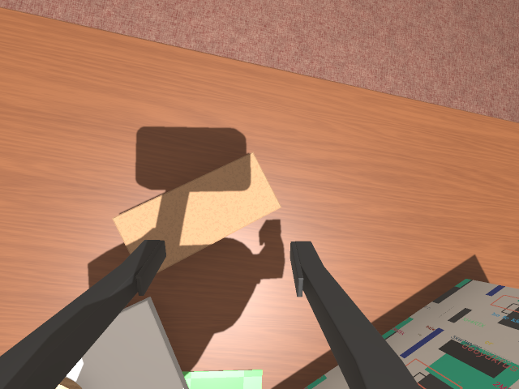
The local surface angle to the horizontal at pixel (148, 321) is 0 degrees.
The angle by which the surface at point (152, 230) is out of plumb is 90 degrees.
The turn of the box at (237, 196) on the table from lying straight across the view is 28 degrees.
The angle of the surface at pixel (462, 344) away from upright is 0 degrees.
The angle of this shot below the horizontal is 78 degrees.
